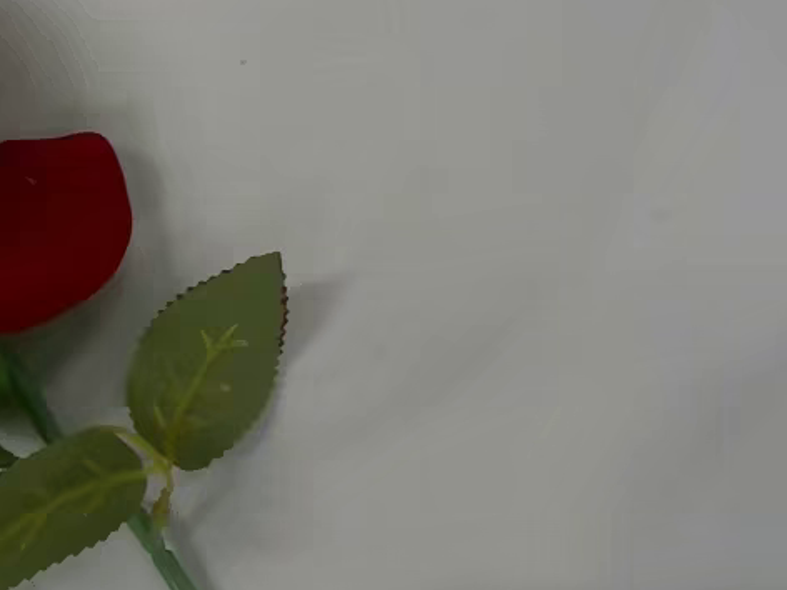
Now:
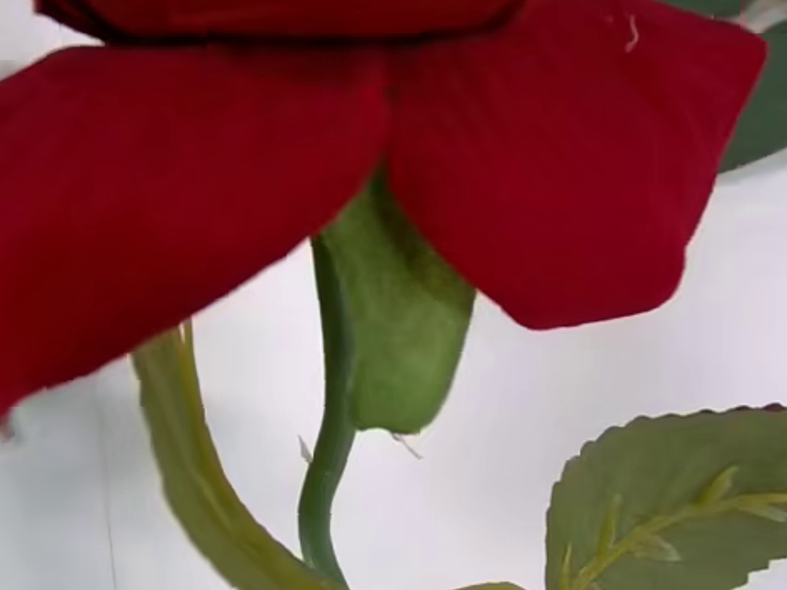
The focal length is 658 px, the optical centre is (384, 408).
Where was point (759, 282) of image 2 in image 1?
out of view
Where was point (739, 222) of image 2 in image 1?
out of view
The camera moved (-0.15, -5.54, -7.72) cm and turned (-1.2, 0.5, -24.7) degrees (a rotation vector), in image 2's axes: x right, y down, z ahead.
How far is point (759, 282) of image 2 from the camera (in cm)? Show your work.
Same point in image 1: out of view, so can't triangulate
Depth by eye: about 20.3 cm
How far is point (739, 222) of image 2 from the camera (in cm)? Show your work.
Same point in image 1: out of view, so can't triangulate
Depth by eye: about 20.0 cm
